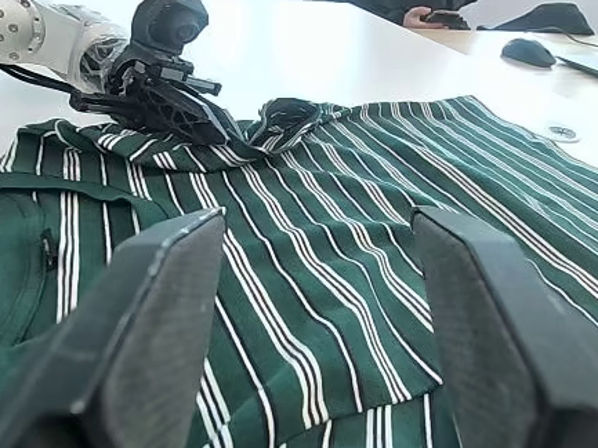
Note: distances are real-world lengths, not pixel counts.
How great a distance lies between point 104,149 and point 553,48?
2.953 ft

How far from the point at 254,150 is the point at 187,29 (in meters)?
0.099

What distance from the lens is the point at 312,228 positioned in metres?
0.259

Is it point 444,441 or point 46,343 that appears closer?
point 46,343

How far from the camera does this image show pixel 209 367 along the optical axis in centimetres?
17.6

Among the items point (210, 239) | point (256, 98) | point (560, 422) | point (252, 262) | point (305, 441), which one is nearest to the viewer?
point (560, 422)

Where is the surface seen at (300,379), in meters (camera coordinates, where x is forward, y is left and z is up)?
(0.161, -0.001, -0.059)

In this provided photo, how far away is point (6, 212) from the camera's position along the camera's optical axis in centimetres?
24.7

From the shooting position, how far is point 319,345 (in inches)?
6.96

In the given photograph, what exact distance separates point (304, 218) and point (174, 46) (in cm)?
15.9

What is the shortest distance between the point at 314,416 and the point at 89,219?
17.5 centimetres

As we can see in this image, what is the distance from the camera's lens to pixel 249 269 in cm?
22.7

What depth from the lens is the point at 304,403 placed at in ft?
0.514

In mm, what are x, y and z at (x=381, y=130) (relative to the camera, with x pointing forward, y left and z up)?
(414, -83, 94)

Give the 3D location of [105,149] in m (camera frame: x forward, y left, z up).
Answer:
(0.311, 0.143, 0.055)

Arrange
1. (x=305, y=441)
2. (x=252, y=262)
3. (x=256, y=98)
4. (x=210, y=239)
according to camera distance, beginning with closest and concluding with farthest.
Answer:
(x=210, y=239) → (x=305, y=441) → (x=252, y=262) → (x=256, y=98)

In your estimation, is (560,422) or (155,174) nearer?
(560,422)

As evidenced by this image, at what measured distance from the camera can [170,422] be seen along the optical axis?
0.236 feet

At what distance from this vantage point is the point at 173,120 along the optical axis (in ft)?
1.034

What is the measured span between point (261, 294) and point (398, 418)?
0.085 m

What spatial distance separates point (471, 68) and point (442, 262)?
661 mm

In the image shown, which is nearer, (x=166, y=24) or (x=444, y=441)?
(x=444, y=441)

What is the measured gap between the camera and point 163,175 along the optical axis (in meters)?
0.303
